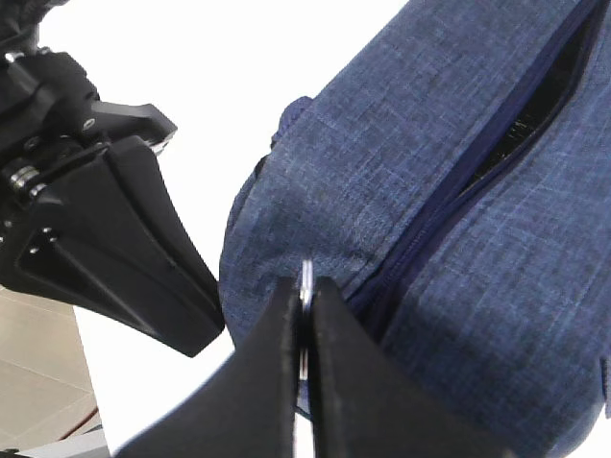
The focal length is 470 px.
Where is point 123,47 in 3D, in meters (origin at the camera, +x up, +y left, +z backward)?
(0.194, 0.195, -0.502)

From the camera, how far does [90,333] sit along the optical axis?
0.35 m

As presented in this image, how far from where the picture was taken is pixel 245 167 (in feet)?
1.29

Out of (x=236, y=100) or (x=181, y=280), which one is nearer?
(x=181, y=280)

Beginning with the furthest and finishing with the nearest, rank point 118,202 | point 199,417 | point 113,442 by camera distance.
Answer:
point 113,442 > point 118,202 > point 199,417

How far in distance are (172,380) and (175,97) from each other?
26.3cm

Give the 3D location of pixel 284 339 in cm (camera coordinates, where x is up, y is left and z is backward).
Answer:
(-2.0, 0.4, -8.8)

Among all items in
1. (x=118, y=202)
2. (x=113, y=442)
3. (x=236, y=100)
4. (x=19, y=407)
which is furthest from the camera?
(x=19, y=407)

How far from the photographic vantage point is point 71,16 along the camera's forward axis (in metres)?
0.55

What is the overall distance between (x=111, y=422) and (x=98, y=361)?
45mm

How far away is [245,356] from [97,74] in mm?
492

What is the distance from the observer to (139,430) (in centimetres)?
31.5

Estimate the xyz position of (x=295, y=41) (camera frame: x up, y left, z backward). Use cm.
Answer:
(18.0, 1.0, -44.9)

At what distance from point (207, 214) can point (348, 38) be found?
0.692 ft

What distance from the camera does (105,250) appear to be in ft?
0.54

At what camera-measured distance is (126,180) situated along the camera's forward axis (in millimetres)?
167

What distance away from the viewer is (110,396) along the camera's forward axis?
33.1 centimetres

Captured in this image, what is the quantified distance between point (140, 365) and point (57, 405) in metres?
1.06

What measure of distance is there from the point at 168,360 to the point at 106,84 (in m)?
0.30

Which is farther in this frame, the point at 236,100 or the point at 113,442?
the point at 236,100

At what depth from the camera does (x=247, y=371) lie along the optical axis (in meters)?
0.08

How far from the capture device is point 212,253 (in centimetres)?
36.3

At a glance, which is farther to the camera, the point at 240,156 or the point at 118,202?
the point at 240,156
